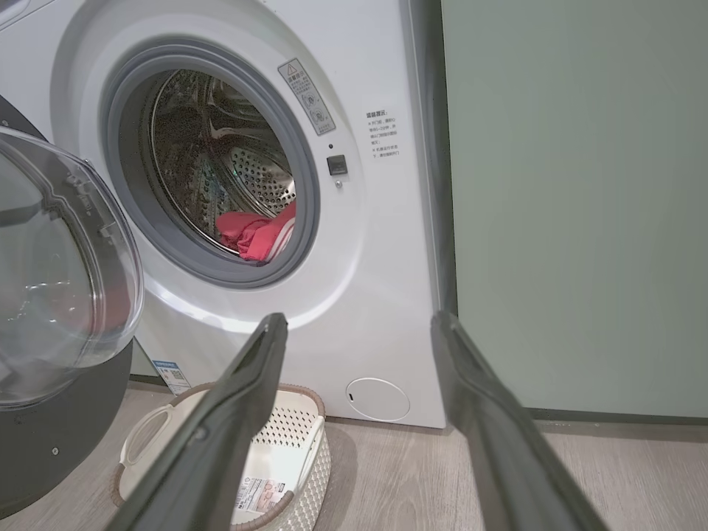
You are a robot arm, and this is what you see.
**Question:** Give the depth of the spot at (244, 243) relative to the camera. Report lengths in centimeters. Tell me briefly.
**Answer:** Maybe 67 centimetres.

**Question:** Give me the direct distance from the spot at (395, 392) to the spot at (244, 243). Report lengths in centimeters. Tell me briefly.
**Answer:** Around 38 centimetres, point to point.

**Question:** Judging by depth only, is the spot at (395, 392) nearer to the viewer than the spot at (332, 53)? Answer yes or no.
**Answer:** No

